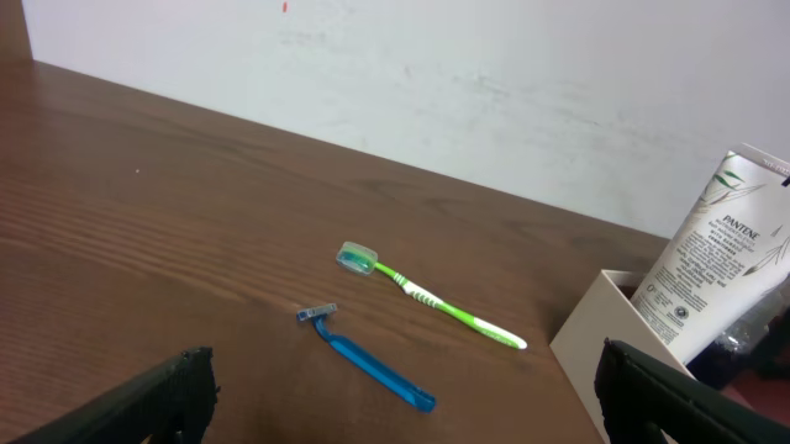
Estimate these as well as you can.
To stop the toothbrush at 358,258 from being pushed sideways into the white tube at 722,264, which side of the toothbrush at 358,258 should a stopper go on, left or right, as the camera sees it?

right

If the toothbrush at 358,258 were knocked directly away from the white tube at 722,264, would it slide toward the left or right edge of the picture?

left

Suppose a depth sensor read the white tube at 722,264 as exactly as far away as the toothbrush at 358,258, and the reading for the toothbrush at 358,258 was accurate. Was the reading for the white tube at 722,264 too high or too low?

too high

